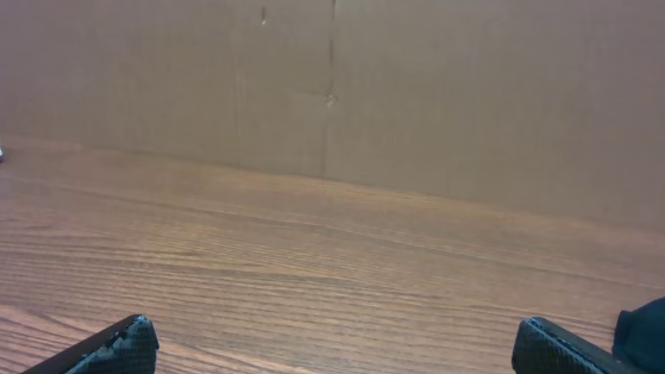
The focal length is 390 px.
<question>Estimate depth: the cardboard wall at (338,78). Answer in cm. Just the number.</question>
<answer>57.6</answer>
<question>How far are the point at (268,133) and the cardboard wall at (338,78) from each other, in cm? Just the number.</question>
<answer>14.8</answer>
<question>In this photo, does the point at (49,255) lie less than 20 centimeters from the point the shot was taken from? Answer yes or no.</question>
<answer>no</answer>
